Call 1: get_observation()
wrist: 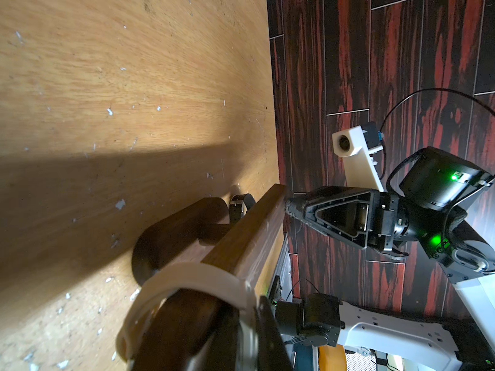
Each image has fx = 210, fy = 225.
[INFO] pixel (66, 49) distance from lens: 11.3 cm
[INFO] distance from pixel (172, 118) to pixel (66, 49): 8.7 cm
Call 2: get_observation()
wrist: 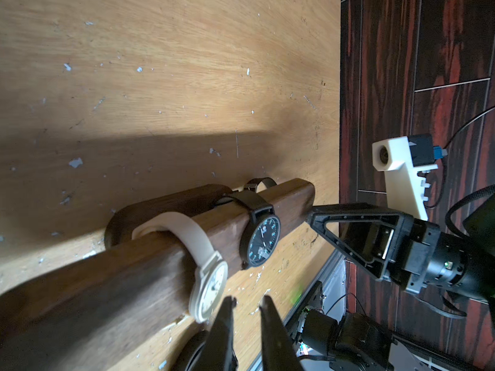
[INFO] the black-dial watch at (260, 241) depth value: 15.0 cm
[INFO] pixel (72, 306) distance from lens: 7.2 cm
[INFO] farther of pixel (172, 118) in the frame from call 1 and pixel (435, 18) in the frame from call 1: pixel (435, 18) in the frame from call 1
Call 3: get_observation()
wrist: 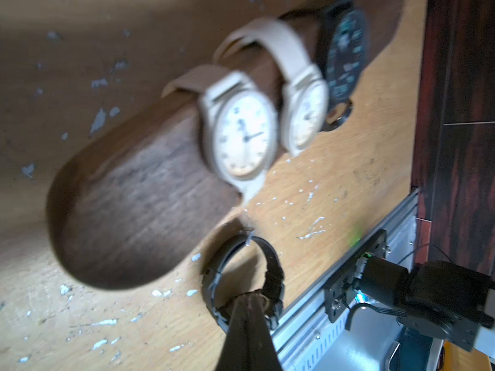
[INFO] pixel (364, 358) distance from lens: 43.5 cm
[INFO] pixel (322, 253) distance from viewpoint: 30.2 cm
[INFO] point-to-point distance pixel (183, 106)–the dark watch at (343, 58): 8.8 cm
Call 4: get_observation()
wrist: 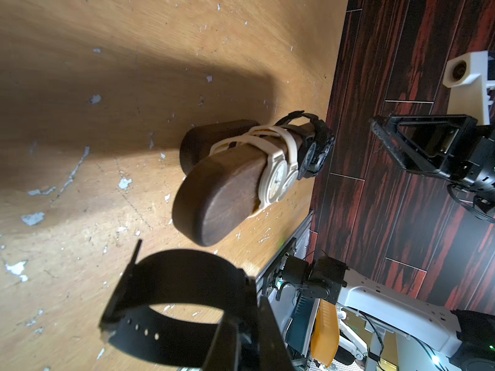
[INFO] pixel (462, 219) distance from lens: 58.1 cm
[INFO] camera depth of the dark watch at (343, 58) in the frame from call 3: 10.6 cm
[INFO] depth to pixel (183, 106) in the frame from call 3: 6.4 cm
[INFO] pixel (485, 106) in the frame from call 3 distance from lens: 40.8 cm
